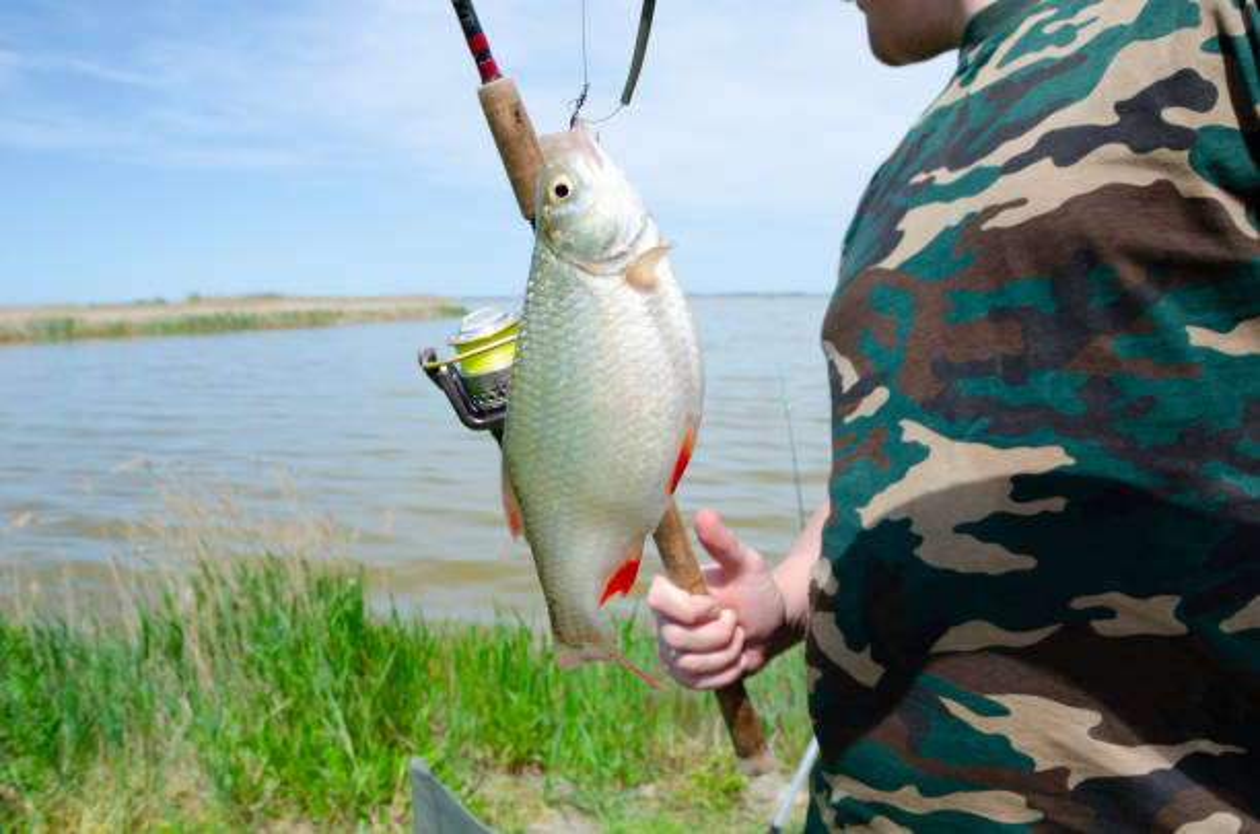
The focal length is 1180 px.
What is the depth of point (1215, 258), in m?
0.53
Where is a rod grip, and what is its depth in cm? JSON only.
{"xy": [727, 695], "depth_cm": 76.9}
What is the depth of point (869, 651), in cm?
61.1
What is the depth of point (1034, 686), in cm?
56.6
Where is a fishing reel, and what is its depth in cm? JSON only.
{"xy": [478, 367], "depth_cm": 66.4}
